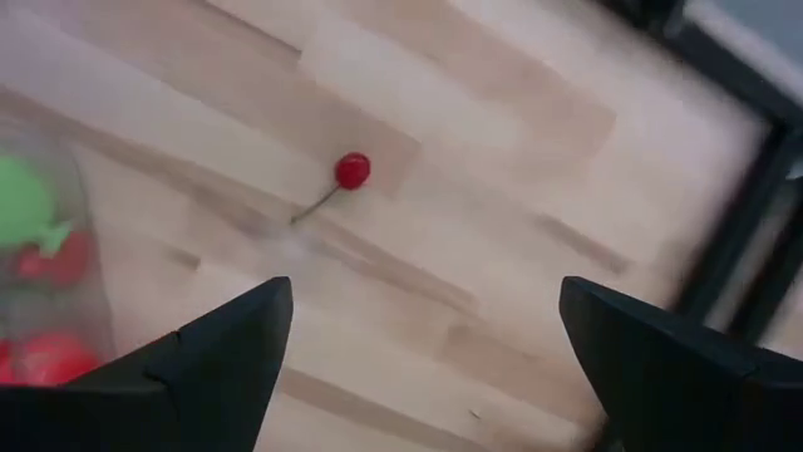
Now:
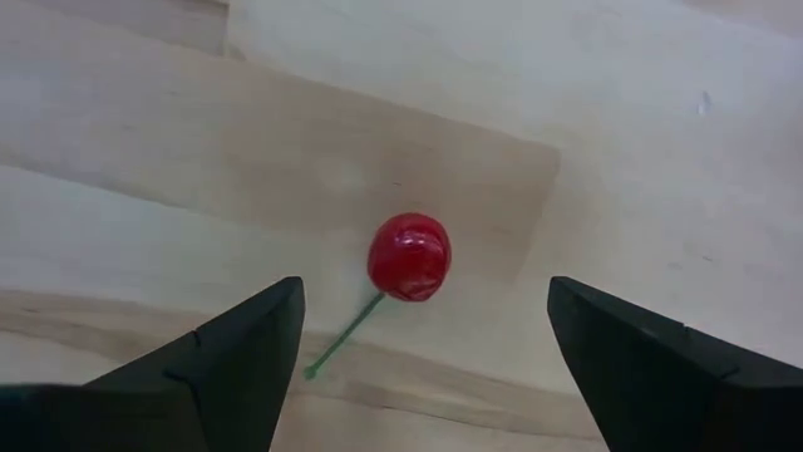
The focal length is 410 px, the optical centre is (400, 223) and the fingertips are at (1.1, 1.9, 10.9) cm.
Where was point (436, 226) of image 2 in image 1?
[367, 158]
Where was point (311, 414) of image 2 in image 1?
[286, 251]
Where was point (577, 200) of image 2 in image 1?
[427, 167]
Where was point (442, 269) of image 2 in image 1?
[366, 176]
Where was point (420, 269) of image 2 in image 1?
[358, 175]
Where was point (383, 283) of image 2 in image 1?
[340, 178]
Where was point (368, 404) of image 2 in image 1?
[316, 251]
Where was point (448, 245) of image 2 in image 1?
[371, 167]
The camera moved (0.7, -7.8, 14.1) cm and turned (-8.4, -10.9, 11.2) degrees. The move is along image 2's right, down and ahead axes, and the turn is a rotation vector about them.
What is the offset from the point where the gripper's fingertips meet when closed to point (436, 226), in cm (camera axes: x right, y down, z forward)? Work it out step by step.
Match in image 1: (367, 158)
Lens distortion: small
Without the rotation = (367, 158) rotated by (8.4, 10.9, -11.2) degrees = (427, 95)
Shift in y = 95 - 226 = -131 px
Pixels from centre = 95 - 223 = -128 px
Depth = (focal length * move down - pixels from centre * move ahead) / shift = (410 * (-7.8) - (-128) * 14.1) / (-131) = (-3198 - (-1804.8)) / (-131) = -1393.2 / (-131) = 10.6 cm
Right of the camera = (x - centre x) * depth / focal length = (436 - 400) * 10.6 / 410 = 0.9 cm
Down from the camera = (y - centre y) * depth / focal length = (226 - 223) * 10.6 / 410 = 0.1 cm
Offset = (right, down, depth) - fingertips = (0.9, 0.1, 10.6) - (1.1, 1.9, 10.9) = (-0.2, -1.8, -0.3) cm
Between the fingers? maybe
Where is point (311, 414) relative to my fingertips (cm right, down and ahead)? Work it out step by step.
Match in image 1: (286, 251)
Lens distortion: small
Without the rotation = (286, 251) rotated by (8.4, 10.9, -11.2) degrees = (368, 204)
Shift in y = 204 - 414 = -210 px
Pixels from centre = 204 - 223 = -19 px
Depth = (focal length * move down - pixels from centre * move ahead) / shift = (410 * (-7.8) - (-19) * 14.1) / (-210) = (-3198 - (-267.9)) / (-210) = -2930.1 / (-210) = 14.0 cm
Right of the camera = (x - centre x) * depth / focal length = (311 - 400) * 14.0 / 410 = -3.0 cm
Down from the camera = (y - centre y) * depth / focal length = (414 - 223) * 14.0 / 410 = 6.5 cm
Offset = (right, down, depth) - fingertips = (-3.0, 6.5, 14.0) - (1.1, 1.9, 10.9) = (-4.1, 4.6, 3.1) cm
Between the fingers? no
